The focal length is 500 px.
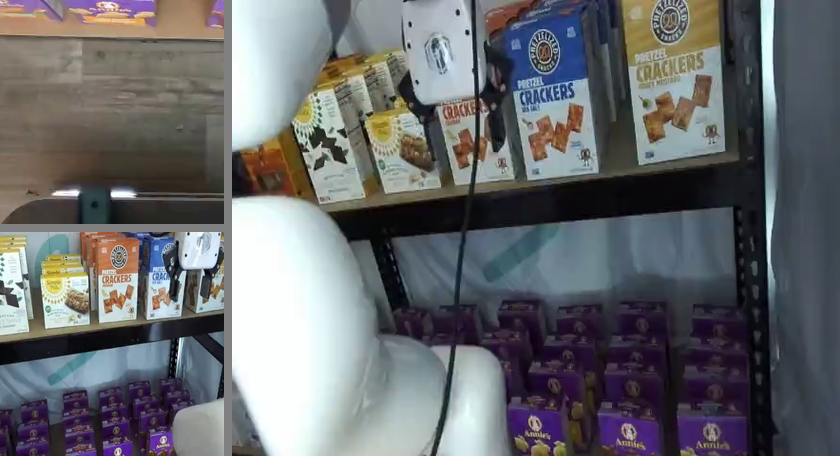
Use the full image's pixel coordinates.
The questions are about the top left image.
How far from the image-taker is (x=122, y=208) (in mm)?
663

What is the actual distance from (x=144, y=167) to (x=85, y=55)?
250 millimetres

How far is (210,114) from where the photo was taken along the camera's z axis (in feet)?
3.205

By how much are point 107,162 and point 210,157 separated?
0.203 meters

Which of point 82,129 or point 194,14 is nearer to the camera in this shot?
point 194,14

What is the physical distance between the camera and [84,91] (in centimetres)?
100.6

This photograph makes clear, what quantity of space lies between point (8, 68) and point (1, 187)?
0.236 metres

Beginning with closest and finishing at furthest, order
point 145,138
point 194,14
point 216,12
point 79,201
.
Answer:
point 79,201, point 216,12, point 194,14, point 145,138

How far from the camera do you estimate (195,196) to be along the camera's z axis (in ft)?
2.298

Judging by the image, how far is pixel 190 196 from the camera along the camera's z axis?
0.689 m

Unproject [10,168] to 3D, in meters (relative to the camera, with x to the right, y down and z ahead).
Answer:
(-0.201, 0.112, 1.019)

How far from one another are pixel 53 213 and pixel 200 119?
41.8 centimetres

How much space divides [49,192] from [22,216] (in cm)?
33.8

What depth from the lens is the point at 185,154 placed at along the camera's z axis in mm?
981

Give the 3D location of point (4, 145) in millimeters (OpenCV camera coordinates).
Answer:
(-213, 68, 1021)

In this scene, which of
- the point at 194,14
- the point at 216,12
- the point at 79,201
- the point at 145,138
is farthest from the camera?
the point at 145,138

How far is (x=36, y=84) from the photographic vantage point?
1.016 metres

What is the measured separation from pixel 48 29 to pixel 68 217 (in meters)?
0.411

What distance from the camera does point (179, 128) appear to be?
983 mm

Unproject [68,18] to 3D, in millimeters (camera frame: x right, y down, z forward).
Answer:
(-78, -170, 935)

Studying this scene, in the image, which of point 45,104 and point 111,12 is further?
point 45,104

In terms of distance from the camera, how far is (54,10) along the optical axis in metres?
0.859

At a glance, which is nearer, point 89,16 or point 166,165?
point 89,16
